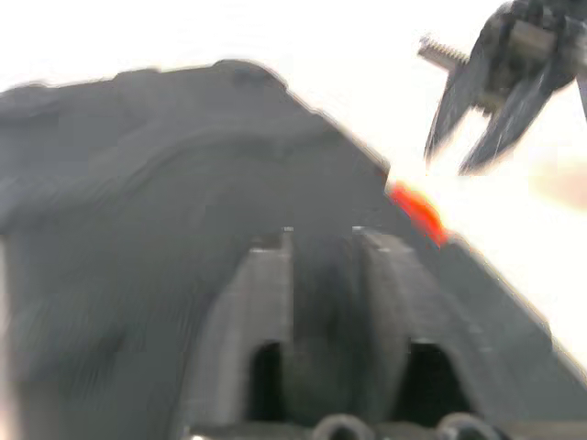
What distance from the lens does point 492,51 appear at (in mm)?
180

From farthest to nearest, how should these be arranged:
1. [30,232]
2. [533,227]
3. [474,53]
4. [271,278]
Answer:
[533,227] → [474,53] → [30,232] → [271,278]

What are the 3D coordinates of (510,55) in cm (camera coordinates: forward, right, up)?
(17.7, 10.6, 8.1)

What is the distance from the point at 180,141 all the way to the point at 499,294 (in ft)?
0.474

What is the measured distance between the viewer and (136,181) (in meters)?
0.141

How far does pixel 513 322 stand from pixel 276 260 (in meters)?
0.099

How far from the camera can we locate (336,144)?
0.186 metres

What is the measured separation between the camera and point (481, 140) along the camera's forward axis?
0.574ft

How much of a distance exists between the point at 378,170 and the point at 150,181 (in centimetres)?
10.4

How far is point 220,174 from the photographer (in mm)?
152

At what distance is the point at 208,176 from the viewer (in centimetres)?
14.9

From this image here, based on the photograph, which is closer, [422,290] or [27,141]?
[422,290]

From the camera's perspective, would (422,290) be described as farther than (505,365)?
No

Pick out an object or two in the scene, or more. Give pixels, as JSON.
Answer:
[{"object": "lid", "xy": [419, 212]}]

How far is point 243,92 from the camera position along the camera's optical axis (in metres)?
0.210

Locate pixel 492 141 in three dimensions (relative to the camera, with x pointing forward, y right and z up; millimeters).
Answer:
(173, 95, 38)

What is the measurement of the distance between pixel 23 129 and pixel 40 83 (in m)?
0.047

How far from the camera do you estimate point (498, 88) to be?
7.09 inches
